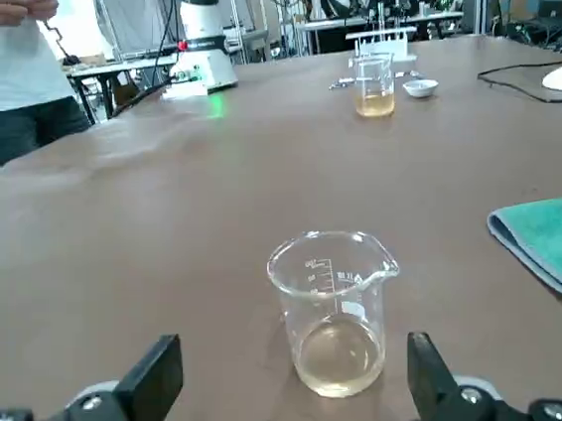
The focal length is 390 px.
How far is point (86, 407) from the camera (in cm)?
10.6
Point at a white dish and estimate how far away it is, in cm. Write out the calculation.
Location: (420, 88)
Opposite edges: (404, 88), (435, 88)
Apparent size = 435 - 404 = 31 px
Actual size ≈ 5.9 cm
Depth = focal length × actual size / apparent size = 390 × 5.9 / 31 = 74.2 cm
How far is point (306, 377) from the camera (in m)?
0.210
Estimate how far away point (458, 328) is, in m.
0.235
